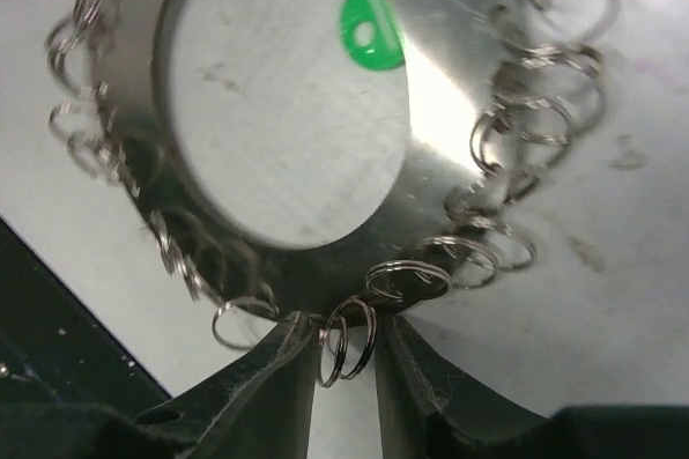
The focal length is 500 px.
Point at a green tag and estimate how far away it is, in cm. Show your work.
Position in the image: (367, 17)
Endpoints: (341, 37), (392, 20)
Size in the image = √((392 - 341)² + (37 - 20)²) = 54 px
Physical size ≈ 1.4 cm
Depth = focal length · physical size / size in the image = 500 · 1.4 / 54 = 13.0 cm
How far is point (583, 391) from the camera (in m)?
0.13
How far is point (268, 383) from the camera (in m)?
0.09
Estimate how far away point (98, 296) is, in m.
0.21
